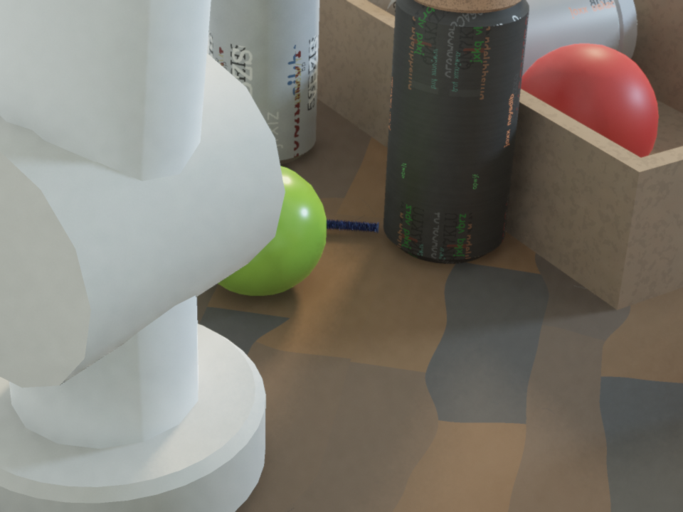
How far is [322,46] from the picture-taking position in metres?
0.845

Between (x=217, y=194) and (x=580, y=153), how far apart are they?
24.3cm

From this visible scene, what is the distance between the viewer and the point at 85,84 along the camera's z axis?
42.5 centimetres

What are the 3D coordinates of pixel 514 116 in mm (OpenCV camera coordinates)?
(85, -68, 666)

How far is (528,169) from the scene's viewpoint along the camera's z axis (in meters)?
0.695

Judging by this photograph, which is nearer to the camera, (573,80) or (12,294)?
(12,294)

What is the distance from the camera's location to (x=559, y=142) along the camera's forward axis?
26.33 inches

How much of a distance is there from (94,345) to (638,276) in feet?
1.017

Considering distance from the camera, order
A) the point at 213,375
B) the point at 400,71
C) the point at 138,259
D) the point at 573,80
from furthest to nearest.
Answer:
the point at 573,80 > the point at 400,71 > the point at 213,375 > the point at 138,259

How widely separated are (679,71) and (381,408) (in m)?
0.375

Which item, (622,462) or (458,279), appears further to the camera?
(458,279)

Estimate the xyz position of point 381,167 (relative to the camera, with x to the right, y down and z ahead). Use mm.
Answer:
(23, -51, 786)

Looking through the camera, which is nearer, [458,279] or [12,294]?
[12,294]

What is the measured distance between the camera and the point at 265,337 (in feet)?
2.072

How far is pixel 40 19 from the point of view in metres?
0.415

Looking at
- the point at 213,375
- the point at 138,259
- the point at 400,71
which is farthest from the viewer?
the point at 400,71

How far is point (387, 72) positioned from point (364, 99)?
0.112 ft

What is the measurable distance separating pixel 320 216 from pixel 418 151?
0.060 meters

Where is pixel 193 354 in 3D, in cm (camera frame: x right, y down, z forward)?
(-5.6, 3.7, 51.5)

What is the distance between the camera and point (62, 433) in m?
0.501

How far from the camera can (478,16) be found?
0.626m

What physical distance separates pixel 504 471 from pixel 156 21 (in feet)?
0.792

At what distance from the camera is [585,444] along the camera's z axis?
0.571m
